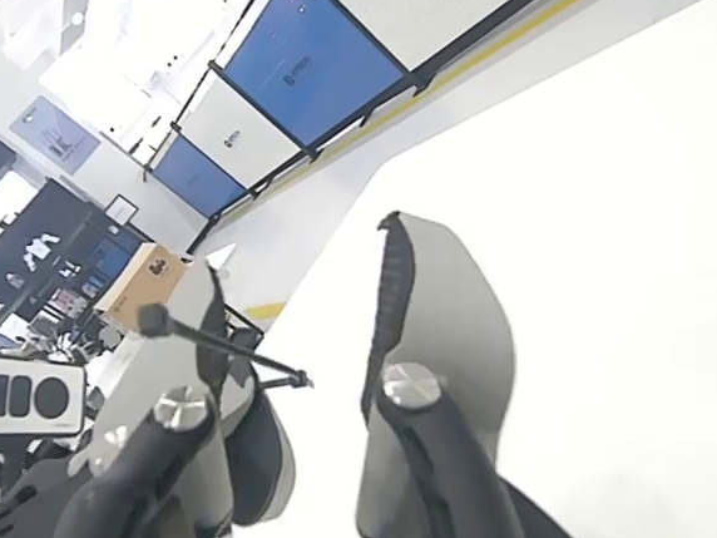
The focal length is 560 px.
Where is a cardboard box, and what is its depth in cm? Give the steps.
Position in the image: (152, 274)
Edges: (117, 323), (171, 252)
Size in the image = √((171 − 117)² + (323 − 252)²) = 89 px
True size ≈ 26.0 cm
Depth = focal length × true size ÷ size in the image = 560 × 26.0 ÷ 89 = 163.6 cm
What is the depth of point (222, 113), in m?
3.790
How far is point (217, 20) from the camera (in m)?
5.256
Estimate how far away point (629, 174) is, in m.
0.344
